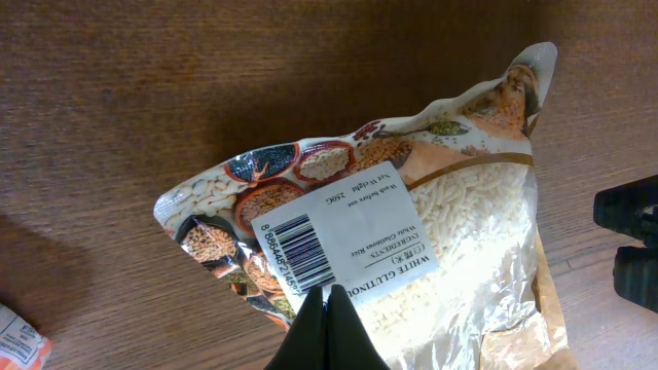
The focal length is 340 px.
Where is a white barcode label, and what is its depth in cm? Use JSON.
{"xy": [343, 236], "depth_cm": 10.6}
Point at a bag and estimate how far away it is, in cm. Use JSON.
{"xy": [448, 319], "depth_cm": 12.3}
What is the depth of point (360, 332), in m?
0.069
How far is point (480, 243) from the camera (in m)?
0.117
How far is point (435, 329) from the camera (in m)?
0.122
